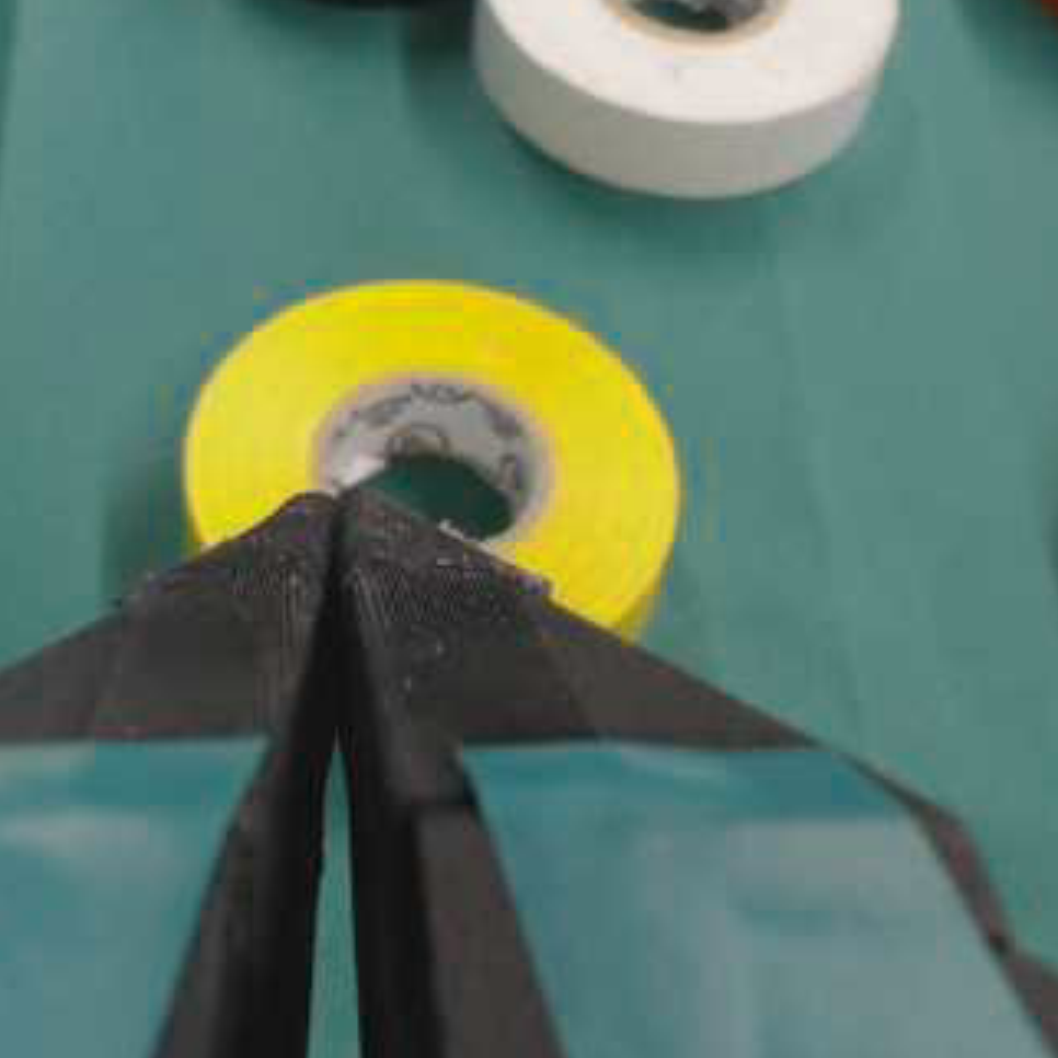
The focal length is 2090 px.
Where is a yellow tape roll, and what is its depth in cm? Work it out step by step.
Pixel: (376, 372)
Opposite edges: (203, 389), (680, 487)
Size in the image = sqrt((680 - 203)**2 + (487 - 389)**2) = 487 px
Physical size ~ 7.6 cm
Distance from the camera = focal length * physical size / size in the image = 2090 * 7.6 / 487 = 32.6 cm
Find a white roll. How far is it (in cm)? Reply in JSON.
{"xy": [688, 11], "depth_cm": 40.9}
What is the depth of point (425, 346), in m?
0.336
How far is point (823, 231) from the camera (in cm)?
37.8
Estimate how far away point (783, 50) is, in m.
0.380
